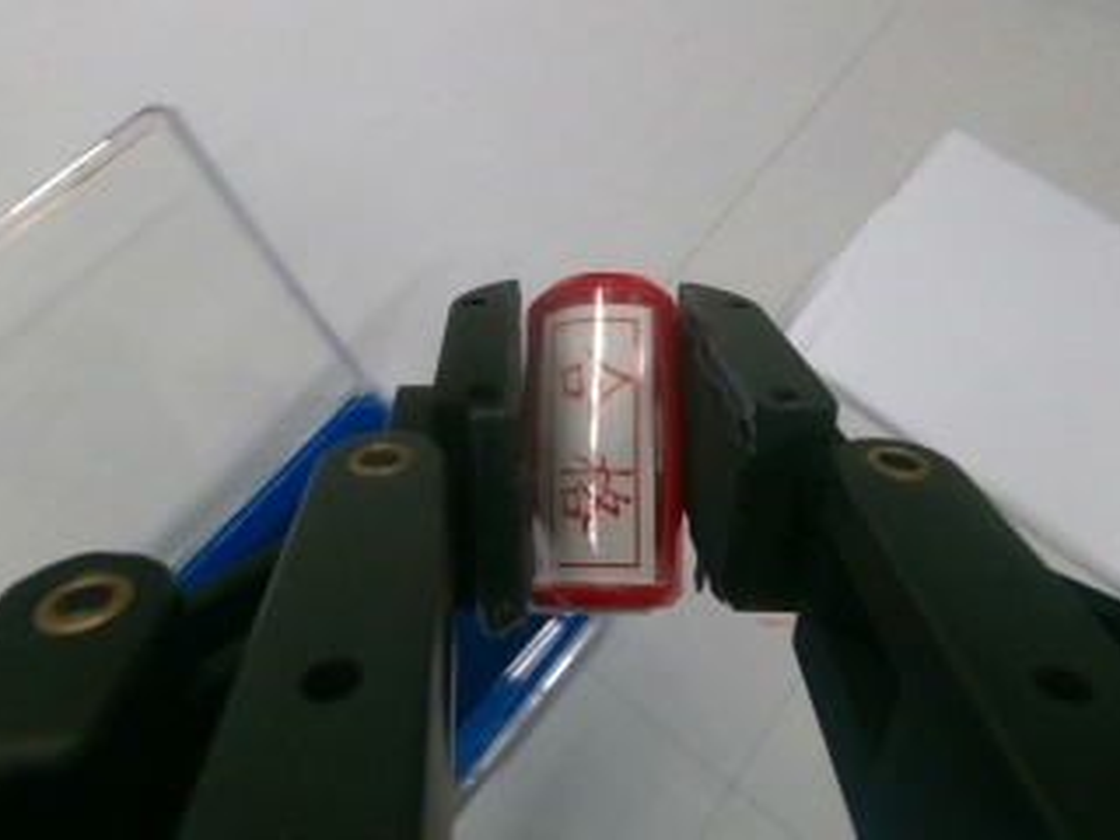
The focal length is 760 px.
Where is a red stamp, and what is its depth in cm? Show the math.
Location: (603, 446)
Opposite edges: (603, 274), (603, 610)
Apparent size = 610 - 274 = 336 px
Physical size: about 4.6 cm
Depth = focal length * physical size / apparent size = 760 * 4.6 / 336 = 10.4 cm
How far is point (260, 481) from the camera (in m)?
0.206
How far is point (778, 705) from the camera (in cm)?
19.0
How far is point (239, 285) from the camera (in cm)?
22.7
